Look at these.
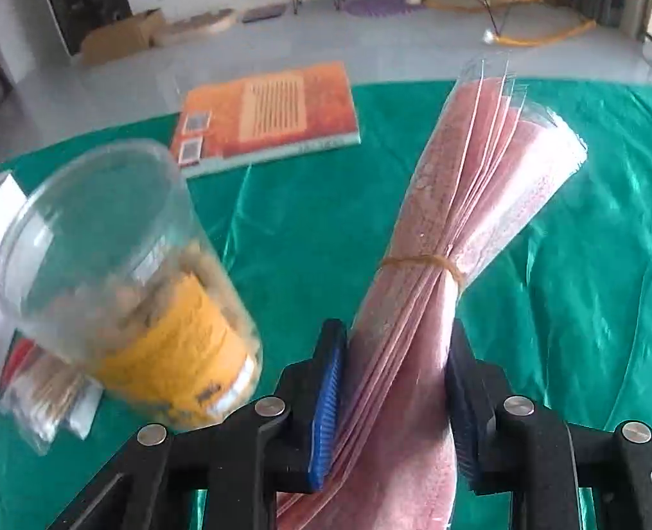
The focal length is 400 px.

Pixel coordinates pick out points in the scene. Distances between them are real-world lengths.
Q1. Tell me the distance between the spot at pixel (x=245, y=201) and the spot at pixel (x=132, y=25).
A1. approx. 114.5 inches

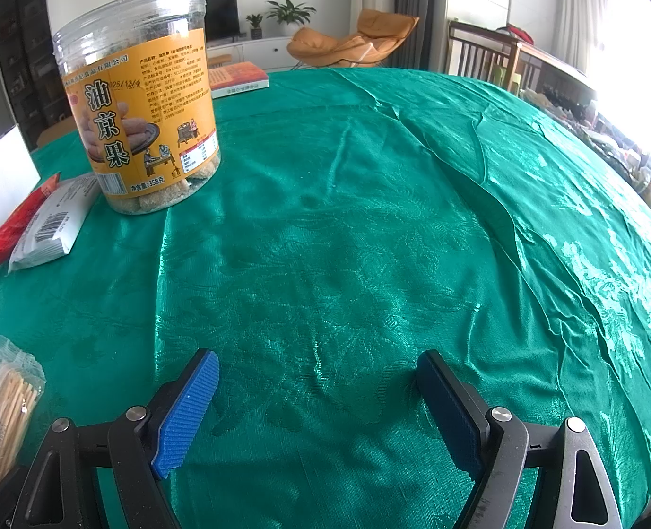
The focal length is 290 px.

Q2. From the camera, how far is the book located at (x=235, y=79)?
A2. approx. 15.0 inches

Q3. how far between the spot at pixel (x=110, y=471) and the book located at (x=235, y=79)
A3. approx. 19.4 inches

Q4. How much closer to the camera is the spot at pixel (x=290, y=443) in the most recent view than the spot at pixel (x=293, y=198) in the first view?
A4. 12.1 inches

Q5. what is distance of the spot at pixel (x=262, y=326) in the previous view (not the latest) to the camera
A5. approx. 12.8 inches

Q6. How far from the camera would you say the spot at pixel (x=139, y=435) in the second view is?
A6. approx. 2.2 inches

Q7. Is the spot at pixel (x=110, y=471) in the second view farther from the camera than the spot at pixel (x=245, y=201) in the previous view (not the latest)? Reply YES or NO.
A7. NO

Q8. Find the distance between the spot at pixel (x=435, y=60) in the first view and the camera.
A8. approx. 64.8 inches

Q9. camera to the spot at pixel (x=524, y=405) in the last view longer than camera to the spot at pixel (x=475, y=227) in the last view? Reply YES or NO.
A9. NO

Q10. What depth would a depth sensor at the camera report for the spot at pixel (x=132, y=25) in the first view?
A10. approx. 92.0 inches

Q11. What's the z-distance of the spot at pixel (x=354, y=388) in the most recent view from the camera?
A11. approx. 4.6 inches

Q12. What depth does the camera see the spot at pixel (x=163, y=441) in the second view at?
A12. approx. 2.3 inches

